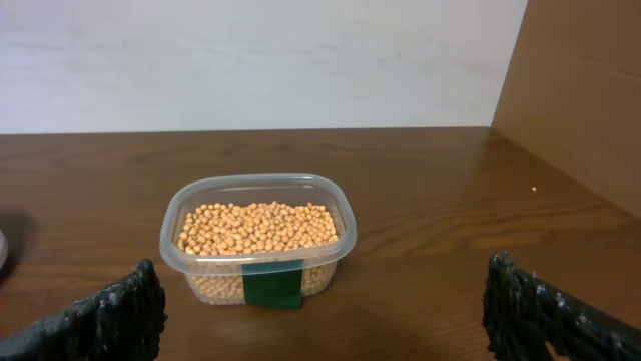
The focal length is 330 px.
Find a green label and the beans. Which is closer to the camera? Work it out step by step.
Green label: pixel (272, 283), depth ~ 25.5 cm
Beans: pixel (255, 226), depth ~ 28.1 cm
Compare the depths: 25.5 < 28.1
Closer: green label
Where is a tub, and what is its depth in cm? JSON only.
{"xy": [331, 236], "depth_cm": 27.2}
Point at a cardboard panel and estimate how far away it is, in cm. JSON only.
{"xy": [581, 100], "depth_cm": 50.4}
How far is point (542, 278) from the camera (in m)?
0.33
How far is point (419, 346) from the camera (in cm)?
25.6
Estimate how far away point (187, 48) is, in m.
0.52
